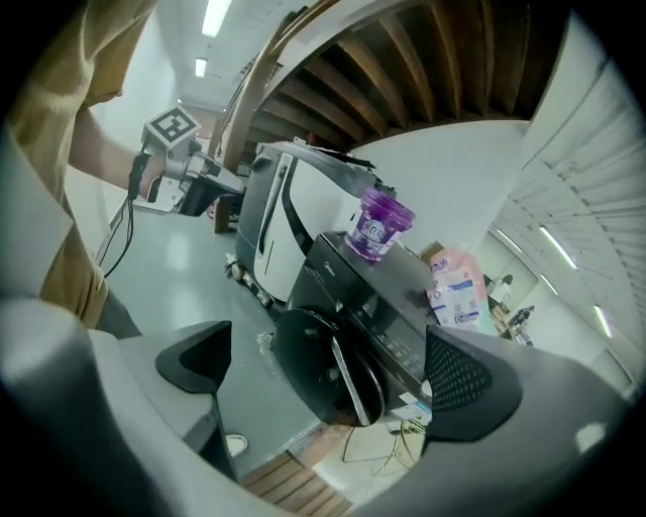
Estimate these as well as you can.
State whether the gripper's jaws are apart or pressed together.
Apart
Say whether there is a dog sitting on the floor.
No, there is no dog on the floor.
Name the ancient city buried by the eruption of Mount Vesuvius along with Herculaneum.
Pompeii
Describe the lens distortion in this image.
Strong fisheye curvature with dark corners
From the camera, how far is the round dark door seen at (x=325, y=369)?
40.1cm from the camera.
